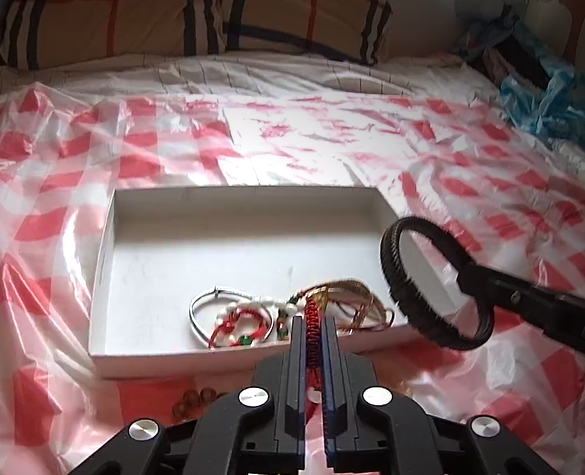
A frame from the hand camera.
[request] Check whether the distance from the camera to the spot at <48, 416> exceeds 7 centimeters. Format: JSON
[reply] {"answer": true}
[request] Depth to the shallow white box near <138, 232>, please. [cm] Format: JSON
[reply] {"answer_cm": 32.6}
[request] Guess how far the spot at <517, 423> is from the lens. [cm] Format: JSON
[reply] {"answer_cm": 20.1}
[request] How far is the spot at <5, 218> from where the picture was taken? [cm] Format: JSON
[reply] {"answer_cm": 28.8}
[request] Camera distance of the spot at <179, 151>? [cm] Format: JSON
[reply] {"answer_cm": 47.4}
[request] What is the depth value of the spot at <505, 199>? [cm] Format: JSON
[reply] {"answer_cm": 49.3}
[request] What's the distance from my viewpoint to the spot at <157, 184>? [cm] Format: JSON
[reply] {"answer_cm": 40.0}
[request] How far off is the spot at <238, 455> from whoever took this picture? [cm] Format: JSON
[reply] {"answer_cm": 6.2}
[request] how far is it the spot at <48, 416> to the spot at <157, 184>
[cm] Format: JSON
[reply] {"answer_cm": 29.5}
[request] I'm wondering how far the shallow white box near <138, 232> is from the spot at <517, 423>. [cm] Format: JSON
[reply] {"answer_cm": 37.4}
